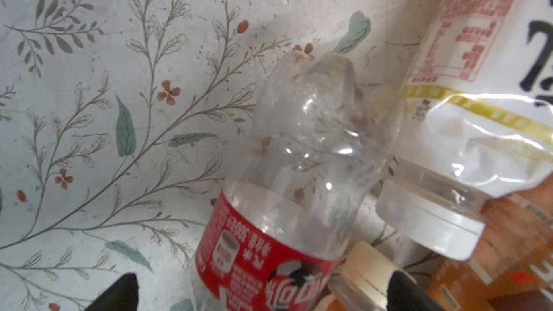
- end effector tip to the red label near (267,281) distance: 0.2 inches
